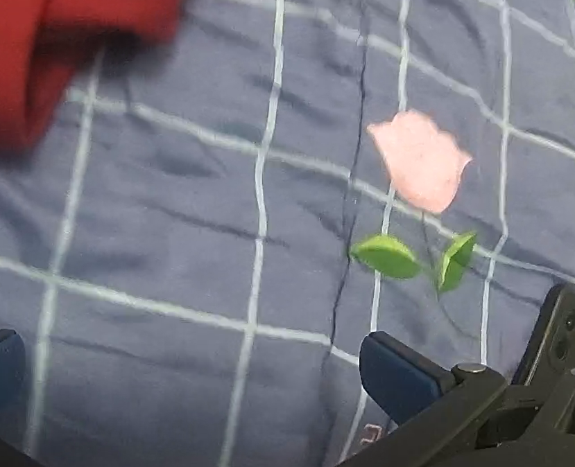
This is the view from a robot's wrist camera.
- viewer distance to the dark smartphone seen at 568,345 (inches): 9.7
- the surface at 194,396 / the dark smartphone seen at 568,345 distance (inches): 7.8
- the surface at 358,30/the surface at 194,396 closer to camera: surface at 194,396
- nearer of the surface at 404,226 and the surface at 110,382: surface at 110,382
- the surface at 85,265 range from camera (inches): 6.5
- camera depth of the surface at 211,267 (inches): 7.2
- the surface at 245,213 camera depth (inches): 7.5
